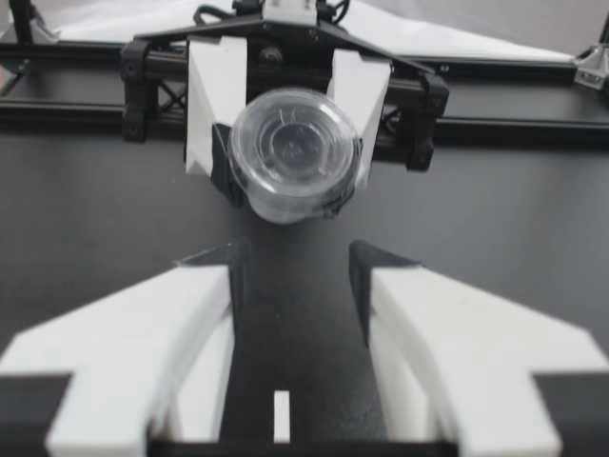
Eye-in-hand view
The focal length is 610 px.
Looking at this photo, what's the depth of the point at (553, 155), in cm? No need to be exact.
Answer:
59 cm.
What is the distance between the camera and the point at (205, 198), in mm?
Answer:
518 mm.
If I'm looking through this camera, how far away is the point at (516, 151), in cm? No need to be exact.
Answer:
60 cm.
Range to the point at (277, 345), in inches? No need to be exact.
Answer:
16 in.
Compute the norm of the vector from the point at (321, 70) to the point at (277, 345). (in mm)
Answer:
200 mm.
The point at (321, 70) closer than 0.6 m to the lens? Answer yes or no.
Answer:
Yes.
